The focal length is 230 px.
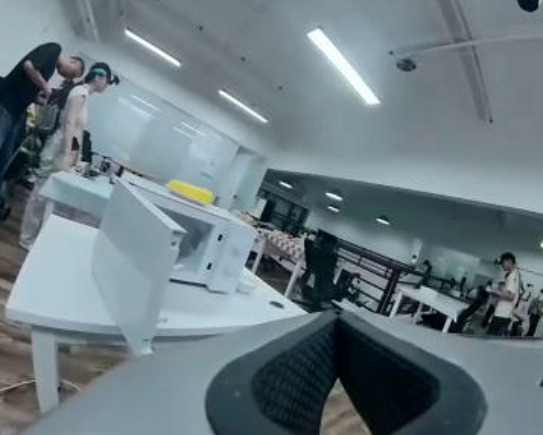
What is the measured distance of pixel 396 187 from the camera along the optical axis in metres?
3.18

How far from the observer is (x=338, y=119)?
174.30 inches

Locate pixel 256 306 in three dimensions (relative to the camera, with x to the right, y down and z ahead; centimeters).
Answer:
(-6.1, 31.3, 80.7)

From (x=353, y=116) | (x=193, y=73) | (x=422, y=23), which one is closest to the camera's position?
(x=422, y=23)

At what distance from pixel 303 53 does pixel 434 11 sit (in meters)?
2.33

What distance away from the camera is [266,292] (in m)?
0.98

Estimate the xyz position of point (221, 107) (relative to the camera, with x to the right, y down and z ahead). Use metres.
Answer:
(-1.358, -2.736, 5.569)

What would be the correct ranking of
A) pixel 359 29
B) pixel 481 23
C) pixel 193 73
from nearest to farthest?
pixel 481 23 → pixel 359 29 → pixel 193 73

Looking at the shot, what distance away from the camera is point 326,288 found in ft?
8.09

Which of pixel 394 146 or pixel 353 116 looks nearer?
pixel 394 146

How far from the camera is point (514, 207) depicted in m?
1.78

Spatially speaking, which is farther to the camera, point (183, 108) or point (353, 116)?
point (183, 108)

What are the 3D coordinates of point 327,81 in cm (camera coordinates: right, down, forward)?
(93.7, -253.8, 375.1)

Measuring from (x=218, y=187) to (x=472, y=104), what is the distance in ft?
18.64

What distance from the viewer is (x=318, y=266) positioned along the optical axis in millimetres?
2446

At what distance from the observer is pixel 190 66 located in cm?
496.3

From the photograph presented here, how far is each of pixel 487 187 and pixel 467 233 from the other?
7.376 ft

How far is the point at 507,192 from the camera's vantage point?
187.3cm

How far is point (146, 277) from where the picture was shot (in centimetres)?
39.3

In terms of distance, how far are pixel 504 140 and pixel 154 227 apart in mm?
3712

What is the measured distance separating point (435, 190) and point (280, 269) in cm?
344.3

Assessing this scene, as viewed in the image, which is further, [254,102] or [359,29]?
[254,102]

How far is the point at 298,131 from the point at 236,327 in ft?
17.57
